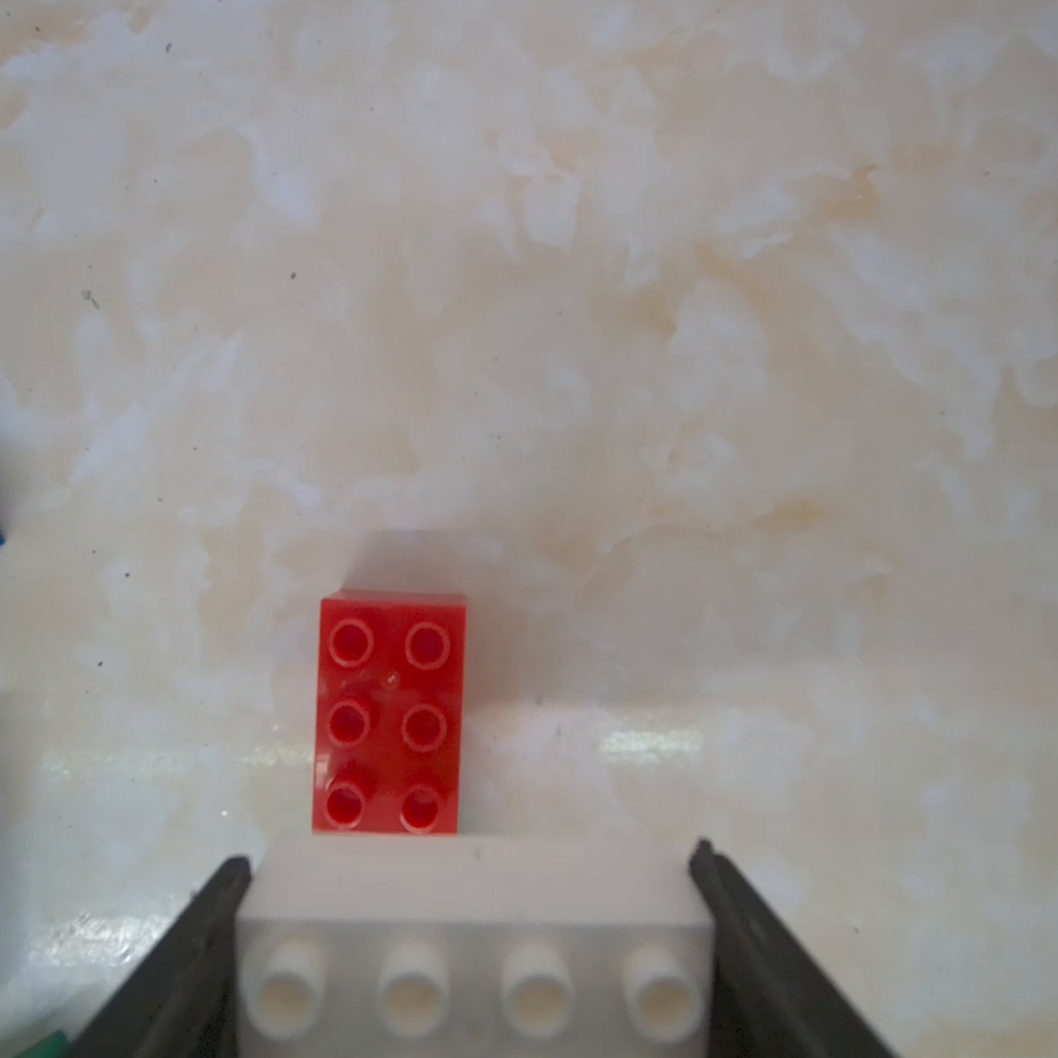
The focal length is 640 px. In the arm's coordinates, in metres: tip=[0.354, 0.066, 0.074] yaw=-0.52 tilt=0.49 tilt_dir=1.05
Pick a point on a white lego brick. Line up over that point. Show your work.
White lego brick: at (475, 981)
Going straight down, the gripper lands at: (476, 908)
Gap right in the image ≈ 0.000 m
Gap up in the image ≈ 0.002 m
Image right, in the arm's axes = (cos(yaw), sin(yaw)) = (cos(-0.52), sin(-0.52)) = (0.868, -0.497)
Image up, in the arm's axes = (-sin(yaw), cos(yaw)) = (0.497, 0.868)
Move = gap right * image right + gap up * image up = 0.000 * (0.868, -0.497) + 0.002 * (0.497, 0.868) = (0.001, 0.002) m
Goal = tip + move = (0.354, 0.066) + (0.001, 0.002) = (0.355, 0.068) m
Length of the move = sqrt(0.001^2 + 0.002^2) = 0.002 m
Already lined up (within 0.02 m)? 0.002 < 0.02, so yes
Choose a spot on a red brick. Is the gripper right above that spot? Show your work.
Red brick: at (389, 716)
Going straight down, the gripper lands at: (476, 908)
Gap right in the image ≈ -0.019 m
Gap up in the image ≈ 0.017 m
Image right, in the arm's axes = (cos(yaw), sin(yaw)) = (cos(-0.52), sin(-0.52)) = (0.868, -0.497)
Image up, in the arm's axes = (-sin(yaw), cos(yaw)) = (0.497, 0.868)
Move = gap right * image right + gap up * image up = -0.019 * (0.868, -0.497) + 0.017 * (0.497, 0.868) = (-0.008, 0.024) m
Goal = tip + move = (0.354, 0.066) + (-0.008, 0.024) = (0.346, 0.090) m
Length of the move = sqrt((-0.008)^2 + 0.024^2) = 0.025 m
Lined up (within 0.02 m)? 0.025 >= 0.02, so no
